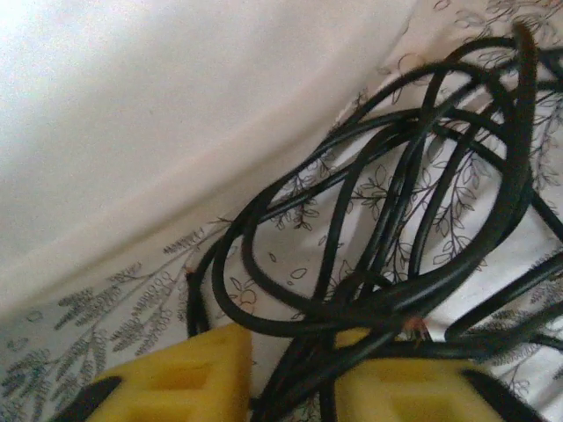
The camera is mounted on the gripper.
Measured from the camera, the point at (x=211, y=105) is 11.6cm away.
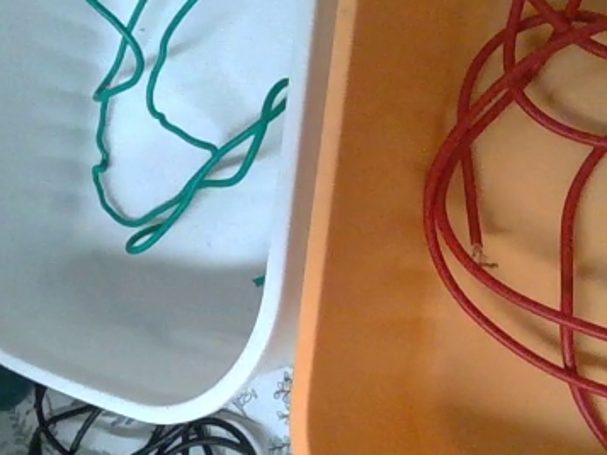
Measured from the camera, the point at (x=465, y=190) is 21.2cm away.
